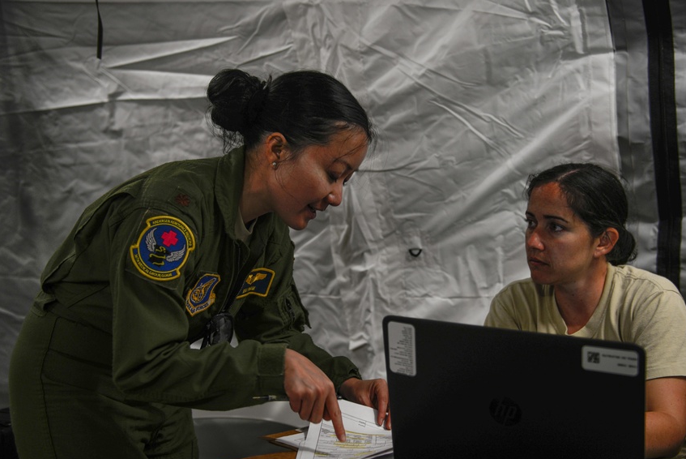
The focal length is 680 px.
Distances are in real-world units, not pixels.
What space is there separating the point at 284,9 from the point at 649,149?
1.12m

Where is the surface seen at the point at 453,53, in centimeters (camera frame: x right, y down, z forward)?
(31, -49, 189)

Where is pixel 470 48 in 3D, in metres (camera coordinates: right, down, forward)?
(0.35, -0.50, 1.87)

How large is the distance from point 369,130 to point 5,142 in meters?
1.75

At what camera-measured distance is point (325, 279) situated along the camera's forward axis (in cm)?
214

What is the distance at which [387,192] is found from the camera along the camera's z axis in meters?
2.02

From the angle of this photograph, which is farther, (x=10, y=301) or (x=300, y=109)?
(x=10, y=301)

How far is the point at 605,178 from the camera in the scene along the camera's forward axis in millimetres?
1591

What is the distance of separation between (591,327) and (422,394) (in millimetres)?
713

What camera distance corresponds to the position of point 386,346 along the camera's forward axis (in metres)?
0.97

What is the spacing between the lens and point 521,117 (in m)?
1.84

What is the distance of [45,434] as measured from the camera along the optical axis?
4.24 ft

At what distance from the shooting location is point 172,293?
111 centimetres

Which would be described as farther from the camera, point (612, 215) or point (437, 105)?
point (437, 105)

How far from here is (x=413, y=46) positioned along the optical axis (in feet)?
6.37

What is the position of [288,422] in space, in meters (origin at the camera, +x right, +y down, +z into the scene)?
(-0.15, 0.54, 1.92)

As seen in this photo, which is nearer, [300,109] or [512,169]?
[300,109]

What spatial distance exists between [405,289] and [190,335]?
792 millimetres

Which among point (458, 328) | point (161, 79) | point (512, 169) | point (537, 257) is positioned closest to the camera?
point (458, 328)

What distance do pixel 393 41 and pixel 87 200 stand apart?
124cm

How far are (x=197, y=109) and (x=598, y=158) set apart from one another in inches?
49.4

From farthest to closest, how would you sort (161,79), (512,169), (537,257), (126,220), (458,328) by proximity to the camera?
(161,79)
(512,169)
(537,257)
(126,220)
(458,328)

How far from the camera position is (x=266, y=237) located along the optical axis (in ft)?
4.79
